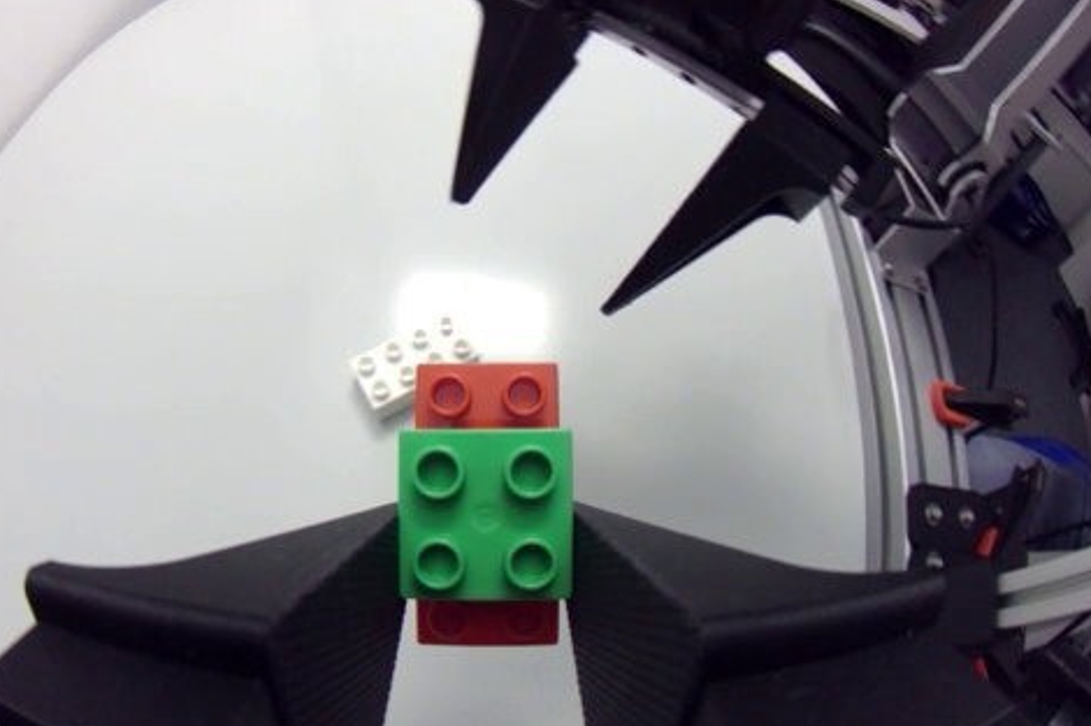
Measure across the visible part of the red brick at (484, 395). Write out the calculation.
Physical size ≈ 3.2 cm
Edges: (416, 395), (558, 395)
Size in pixels = 558 − 416 = 142 px
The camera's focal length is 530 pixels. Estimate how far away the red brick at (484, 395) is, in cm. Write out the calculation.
Depth = focal length × physical size ÷ size in pixels = 530 × 3.2 ÷ 142 = 11.9 cm
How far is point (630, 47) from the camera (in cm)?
15.1
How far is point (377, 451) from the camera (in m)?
0.273
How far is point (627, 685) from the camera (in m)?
0.057
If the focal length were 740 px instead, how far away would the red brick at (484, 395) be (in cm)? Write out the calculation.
Depth = focal length × physical size ÷ size in pixels = 740 × 3.2 ÷ 142 = 16.7 cm
